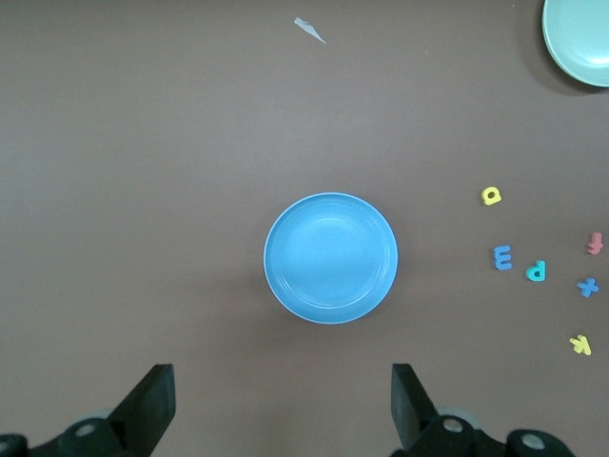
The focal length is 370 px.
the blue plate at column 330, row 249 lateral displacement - 45 millimetres right
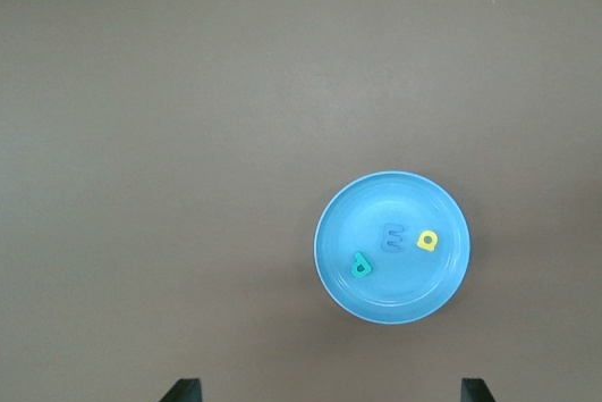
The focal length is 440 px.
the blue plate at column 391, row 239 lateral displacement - 50 millimetres right
